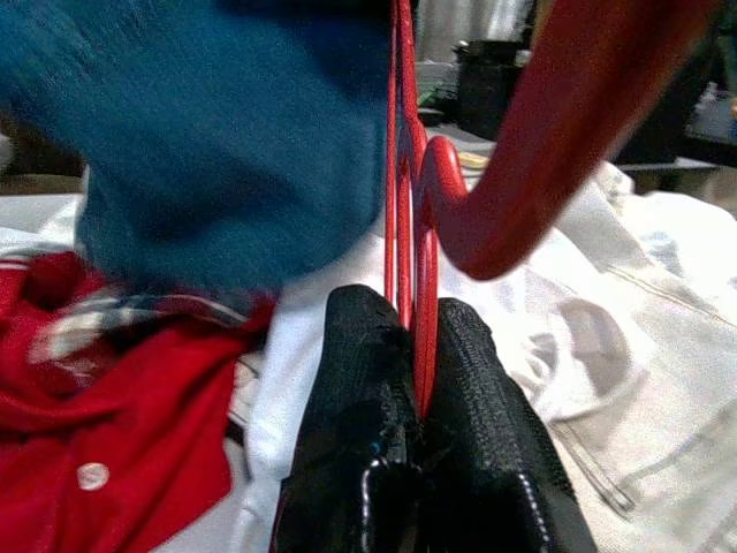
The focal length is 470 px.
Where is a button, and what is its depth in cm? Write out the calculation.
Pixel: (93, 475)
Endpoints: (77, 476), (108, 476)
Span in pixels = 108 − 77 = 31 px
Physical span ≈ 1.3 cm
Depth = focal length × physical span ÷ span in pixels = 470 × 1.3 ÷ 31 = 19.7 cm
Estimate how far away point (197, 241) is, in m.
0.22
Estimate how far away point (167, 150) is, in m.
0.19
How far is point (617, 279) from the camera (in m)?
0.33
